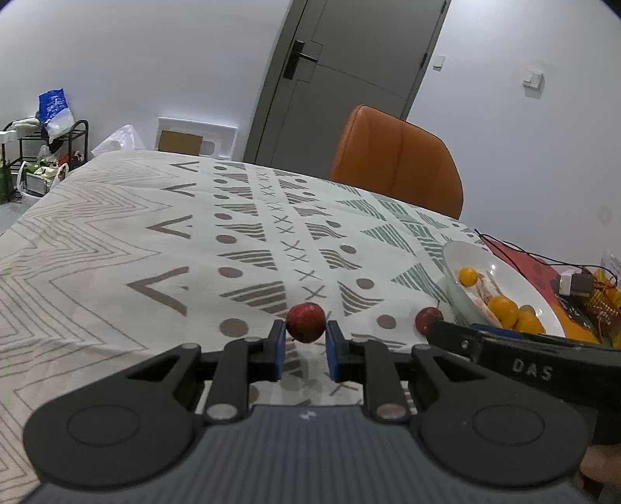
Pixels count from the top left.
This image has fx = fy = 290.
nearest to cam (the small red fruit at (306, 322)|pixel (340, 188)): the small red fruit at (306, 322)
extra camera distance pixel (166, 237) compared to pixel (251, 323): 37 millimeters
pixel (193, 49) depth (from camera): 1129 millimeters
measured depth of pixel (126, 144): 1166 millimeters
